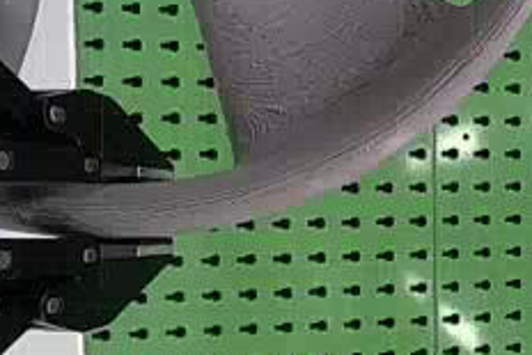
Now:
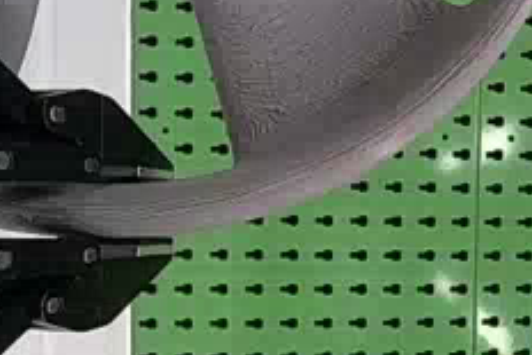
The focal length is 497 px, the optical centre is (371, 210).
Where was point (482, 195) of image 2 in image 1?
[439, 194]
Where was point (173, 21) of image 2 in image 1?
[119, 23]
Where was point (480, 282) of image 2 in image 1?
[439, 281]
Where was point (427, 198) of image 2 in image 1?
[385, 198]
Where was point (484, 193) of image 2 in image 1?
[441, 192]
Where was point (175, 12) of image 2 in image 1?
[122, 14]
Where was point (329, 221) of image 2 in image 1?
[286, 224]
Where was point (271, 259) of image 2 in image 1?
[228, 265]
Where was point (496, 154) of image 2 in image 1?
[451, 153]
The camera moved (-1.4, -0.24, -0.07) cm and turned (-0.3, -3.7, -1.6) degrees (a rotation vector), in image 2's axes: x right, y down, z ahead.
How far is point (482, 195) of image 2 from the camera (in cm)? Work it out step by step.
In image 1: (439, 194)
Lens distortion: small
Without the rotation = (439, 194) rotated by (0.3, 3.7, 1.6) degrees = (473, 194)
Shift in x = 473 - 482 = -9 px, too small to triangulate
Depth: about 72.8 cm
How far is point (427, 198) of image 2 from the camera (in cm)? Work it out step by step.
In image 1: (385, 198)
Lens distortion: small
Without the rotation = (385, 198) rotated by (0.3, 3.7, 1.6) degrees = (418, 196)
Shift in x = 418 - 427 = -9 px, too small to triangulate
Depth: about 72.3 cm
